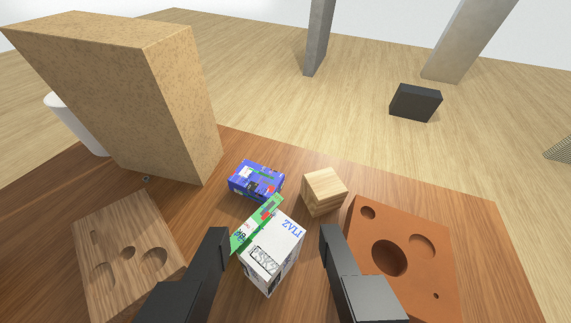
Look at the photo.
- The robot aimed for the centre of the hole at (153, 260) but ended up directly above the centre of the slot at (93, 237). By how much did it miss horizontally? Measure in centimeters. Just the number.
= 8.7
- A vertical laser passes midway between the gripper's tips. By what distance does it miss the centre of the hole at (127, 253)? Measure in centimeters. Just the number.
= 17.7
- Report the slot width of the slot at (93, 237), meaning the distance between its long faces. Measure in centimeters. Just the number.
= 0.6
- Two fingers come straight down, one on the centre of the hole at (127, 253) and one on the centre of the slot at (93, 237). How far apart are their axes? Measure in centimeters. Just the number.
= 5.3
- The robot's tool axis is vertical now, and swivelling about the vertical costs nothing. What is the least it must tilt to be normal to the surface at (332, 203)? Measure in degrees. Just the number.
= 90
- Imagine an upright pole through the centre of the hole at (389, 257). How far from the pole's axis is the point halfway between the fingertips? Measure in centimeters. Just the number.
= 13.6
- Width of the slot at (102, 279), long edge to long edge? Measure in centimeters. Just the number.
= 2.0
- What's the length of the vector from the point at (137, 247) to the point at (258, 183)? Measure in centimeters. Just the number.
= 17.0
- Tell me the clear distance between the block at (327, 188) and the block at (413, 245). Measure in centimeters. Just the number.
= 1.2
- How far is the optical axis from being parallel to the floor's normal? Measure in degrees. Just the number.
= 42
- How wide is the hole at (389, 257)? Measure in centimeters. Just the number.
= 4.1
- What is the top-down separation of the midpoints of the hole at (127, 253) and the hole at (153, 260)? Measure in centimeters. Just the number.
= 3.4
